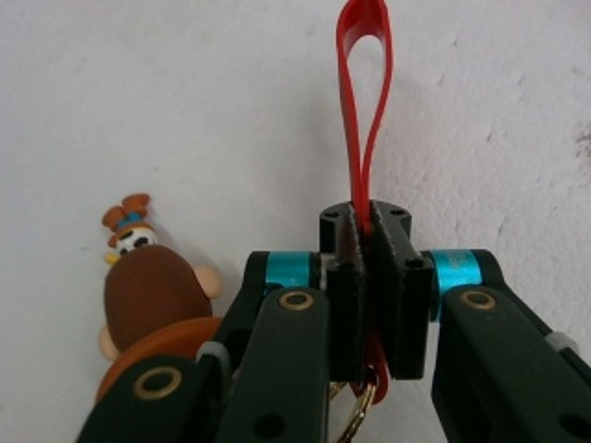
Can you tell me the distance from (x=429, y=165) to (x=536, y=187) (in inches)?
1.38

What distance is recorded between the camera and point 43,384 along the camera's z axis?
12.5 centimetres

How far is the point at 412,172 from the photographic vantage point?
13.3 centimetres

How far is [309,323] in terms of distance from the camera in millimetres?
65

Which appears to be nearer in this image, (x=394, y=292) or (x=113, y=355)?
(x=394, y=292)

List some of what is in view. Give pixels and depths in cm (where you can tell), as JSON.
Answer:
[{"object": "brown cartoon figure charm", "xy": [156, 285], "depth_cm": 10.4}, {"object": "gold key ring", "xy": [353, 408]}]

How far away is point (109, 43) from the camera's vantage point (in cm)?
16.8

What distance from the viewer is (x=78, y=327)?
0.130 m

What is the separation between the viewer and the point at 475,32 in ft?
0.489

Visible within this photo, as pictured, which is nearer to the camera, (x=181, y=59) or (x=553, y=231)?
(x=553, y=231)

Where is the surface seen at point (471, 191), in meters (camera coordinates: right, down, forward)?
(0.058, -0.010, 0.129)

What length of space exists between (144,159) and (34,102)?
5.6 centimetres

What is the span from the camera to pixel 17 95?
165 mm

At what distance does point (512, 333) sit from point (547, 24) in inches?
5.56

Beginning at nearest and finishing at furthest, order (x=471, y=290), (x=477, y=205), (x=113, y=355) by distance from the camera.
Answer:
(x=471, y=290) → (x=113, y=355) → (x=477, y=205)

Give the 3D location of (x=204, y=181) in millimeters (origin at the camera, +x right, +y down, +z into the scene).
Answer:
(-31, -14, 142)

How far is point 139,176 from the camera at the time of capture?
14.6 centimetres

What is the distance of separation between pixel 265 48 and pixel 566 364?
0.145 metres
